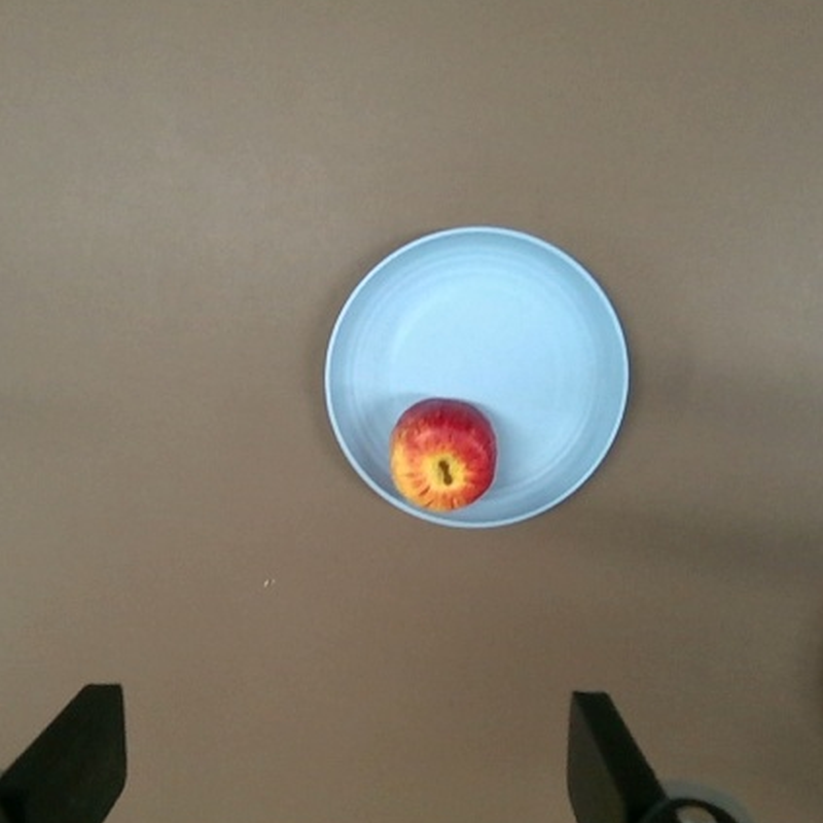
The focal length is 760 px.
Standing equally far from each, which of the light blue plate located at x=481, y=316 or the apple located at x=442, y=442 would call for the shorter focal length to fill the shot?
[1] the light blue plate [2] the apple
1
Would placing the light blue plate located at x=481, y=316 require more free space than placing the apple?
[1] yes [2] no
1
